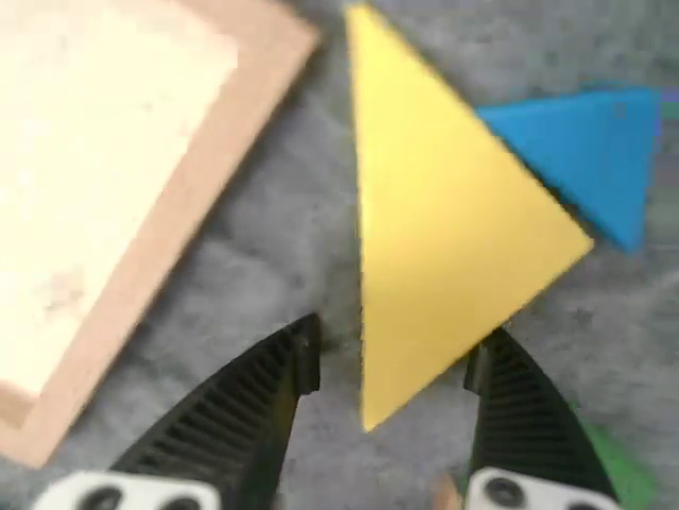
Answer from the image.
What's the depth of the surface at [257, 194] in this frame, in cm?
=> Roughly 24.7 centimetres
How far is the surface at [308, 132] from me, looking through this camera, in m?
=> Roughly 0.236 metres
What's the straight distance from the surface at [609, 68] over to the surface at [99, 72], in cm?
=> Roughly 22.8 centimetres
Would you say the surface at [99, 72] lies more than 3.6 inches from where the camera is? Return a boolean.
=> True
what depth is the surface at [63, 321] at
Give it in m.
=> Roughly 0.255 metres
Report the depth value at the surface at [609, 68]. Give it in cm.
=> Roughly 21.8 centimetres
